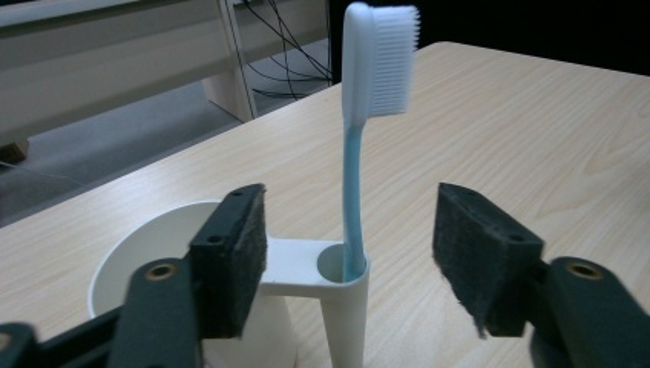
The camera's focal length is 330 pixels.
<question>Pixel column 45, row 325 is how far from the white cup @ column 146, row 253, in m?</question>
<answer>0.140</answer>
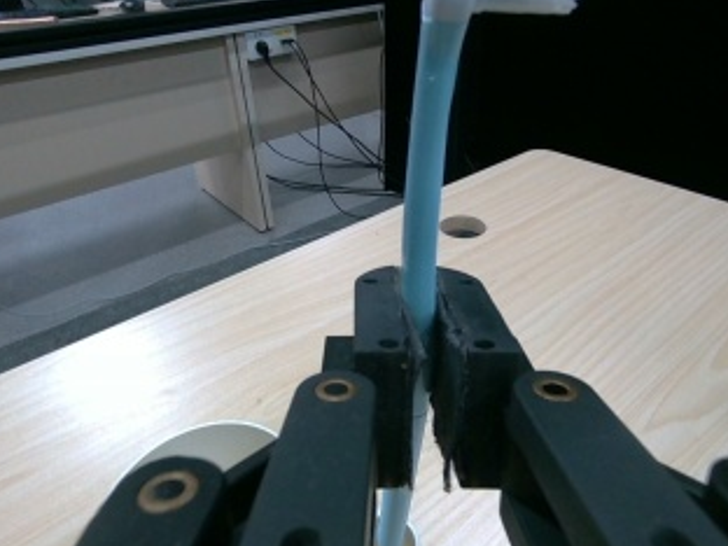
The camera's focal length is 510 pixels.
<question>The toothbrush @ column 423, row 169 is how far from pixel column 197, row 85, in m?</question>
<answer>1.537</answer>
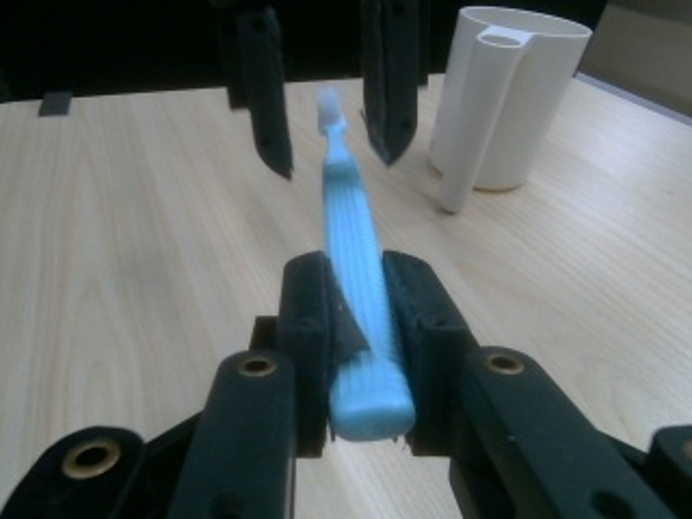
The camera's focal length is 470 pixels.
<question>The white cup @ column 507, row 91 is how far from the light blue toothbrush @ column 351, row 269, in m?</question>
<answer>0.188</answer>
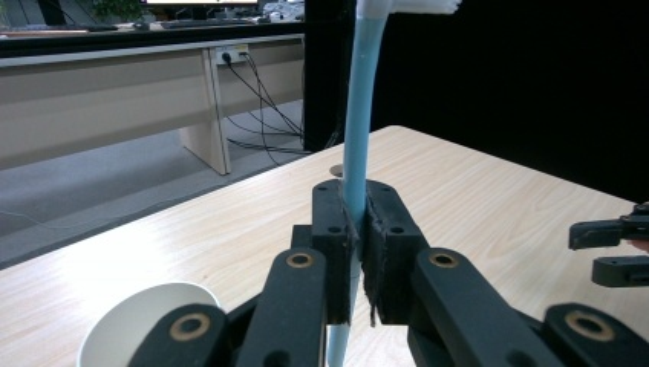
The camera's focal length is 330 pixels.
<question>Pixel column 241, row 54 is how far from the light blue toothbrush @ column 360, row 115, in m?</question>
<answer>1.622</answer>
